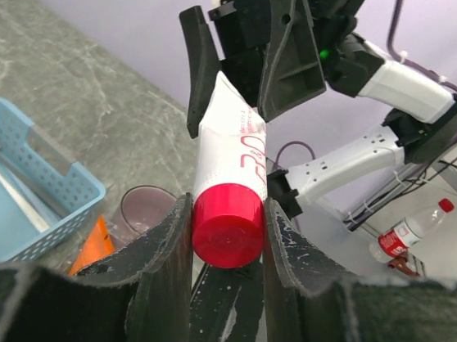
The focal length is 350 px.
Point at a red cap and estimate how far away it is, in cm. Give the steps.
Location: (227, 216)
Edges: (228, 184), (228, 267)
Apparent size = 267 - 184 = 83 px
Real size ≈ 3.1 cm
Depth = focal length · real size / apparent size = 350 · 3.1 / 83 = 13.1 cm
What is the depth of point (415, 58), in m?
0.739
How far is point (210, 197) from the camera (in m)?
0.130
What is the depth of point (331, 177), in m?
0.592
